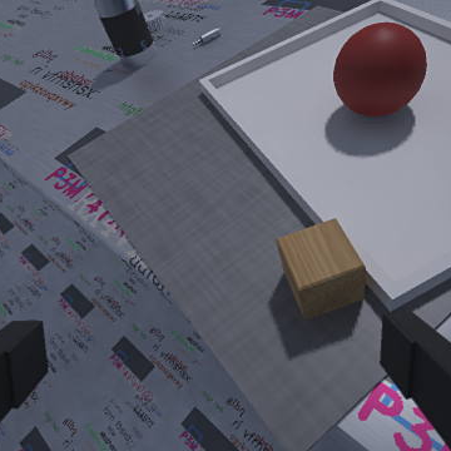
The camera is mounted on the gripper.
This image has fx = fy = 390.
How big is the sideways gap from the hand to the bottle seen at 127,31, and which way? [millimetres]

left by 112 millimetres

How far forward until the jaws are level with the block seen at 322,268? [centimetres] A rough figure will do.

approx. 7 centimetres

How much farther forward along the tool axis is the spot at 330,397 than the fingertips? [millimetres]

approx. 57 millimetres

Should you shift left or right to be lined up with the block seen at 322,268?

right

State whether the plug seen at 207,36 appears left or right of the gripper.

left

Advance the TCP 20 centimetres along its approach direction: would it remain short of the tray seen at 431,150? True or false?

false

